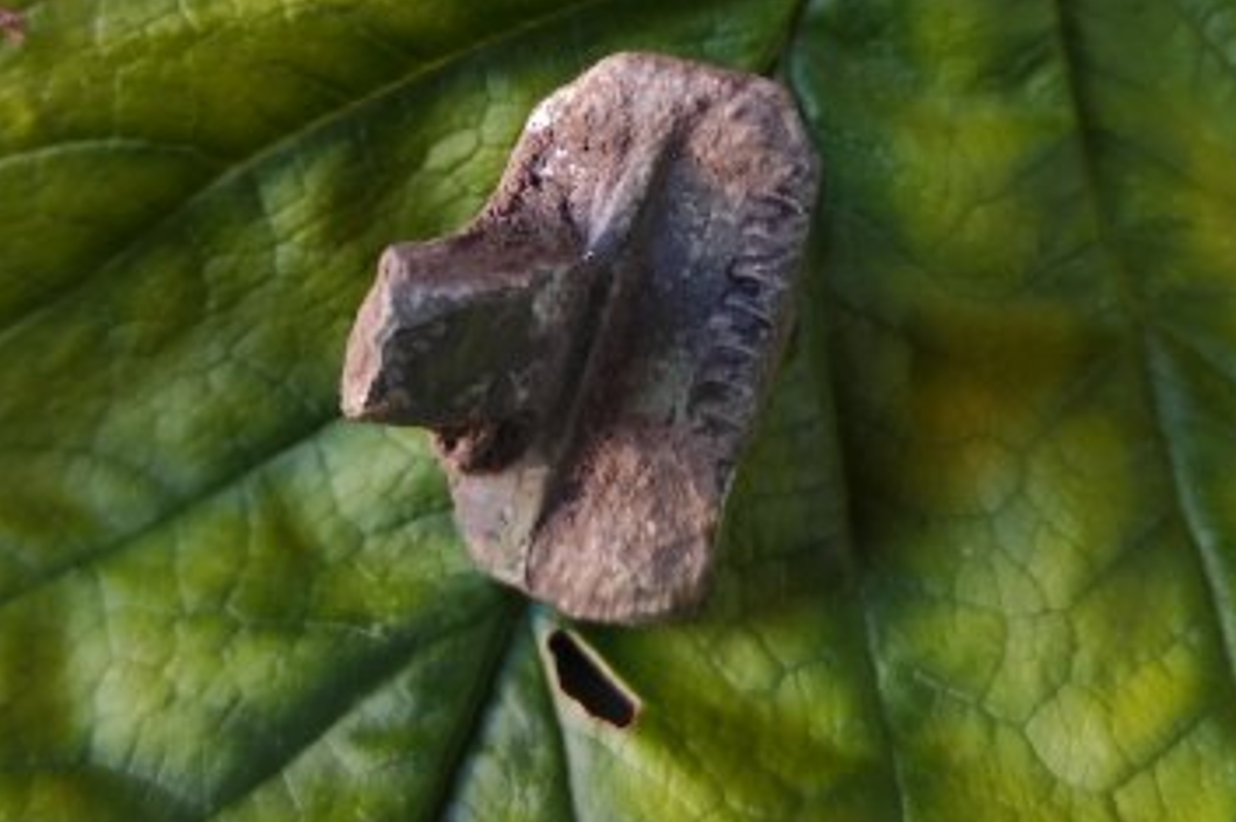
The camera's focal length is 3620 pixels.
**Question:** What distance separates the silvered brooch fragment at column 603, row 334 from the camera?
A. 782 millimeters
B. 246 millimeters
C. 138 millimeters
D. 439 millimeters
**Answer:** C

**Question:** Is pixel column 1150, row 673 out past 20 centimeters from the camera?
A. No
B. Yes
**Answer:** A

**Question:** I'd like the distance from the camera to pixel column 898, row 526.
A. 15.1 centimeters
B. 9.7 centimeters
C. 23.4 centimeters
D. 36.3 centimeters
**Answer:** A

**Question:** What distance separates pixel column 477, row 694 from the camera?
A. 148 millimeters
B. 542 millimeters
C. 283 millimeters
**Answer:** A

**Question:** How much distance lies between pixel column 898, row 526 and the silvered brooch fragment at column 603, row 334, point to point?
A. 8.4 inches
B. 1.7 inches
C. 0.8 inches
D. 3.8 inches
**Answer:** C

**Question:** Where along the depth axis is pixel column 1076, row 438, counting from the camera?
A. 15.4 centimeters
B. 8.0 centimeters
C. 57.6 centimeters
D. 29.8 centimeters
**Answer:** A

